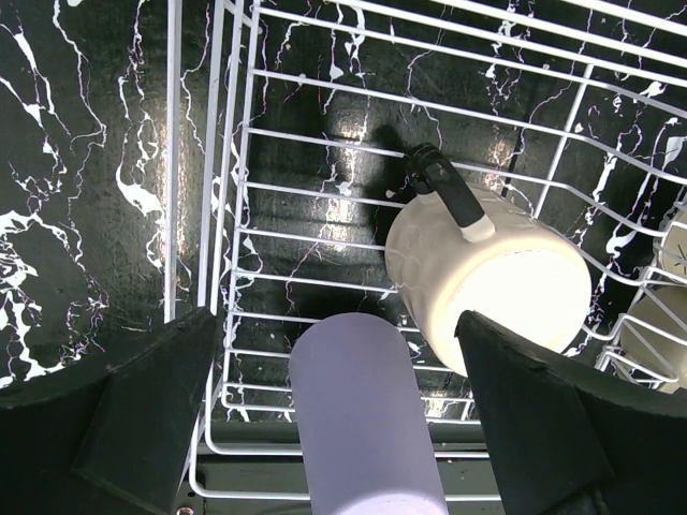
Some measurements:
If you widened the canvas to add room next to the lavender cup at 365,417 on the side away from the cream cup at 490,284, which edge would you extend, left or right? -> left
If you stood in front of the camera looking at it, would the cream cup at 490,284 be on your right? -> no
